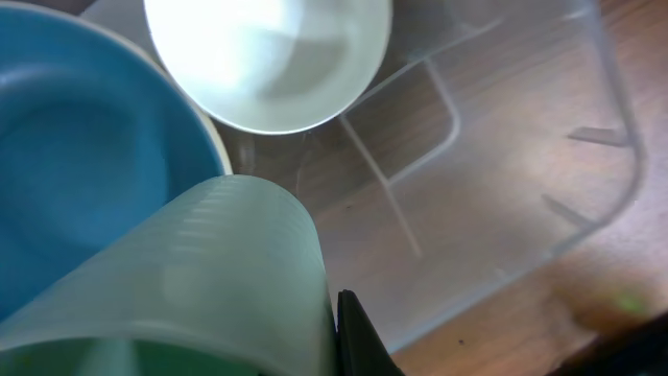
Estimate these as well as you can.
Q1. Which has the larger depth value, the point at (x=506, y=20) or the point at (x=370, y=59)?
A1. The point at (x=506, y=20)

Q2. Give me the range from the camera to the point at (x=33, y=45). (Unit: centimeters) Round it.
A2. About 17 centimetres

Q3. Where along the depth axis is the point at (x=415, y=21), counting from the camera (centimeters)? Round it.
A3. About 24 centimetres

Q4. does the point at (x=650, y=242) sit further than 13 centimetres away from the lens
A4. Yep

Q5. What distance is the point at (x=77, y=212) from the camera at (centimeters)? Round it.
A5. About 23 centimetres

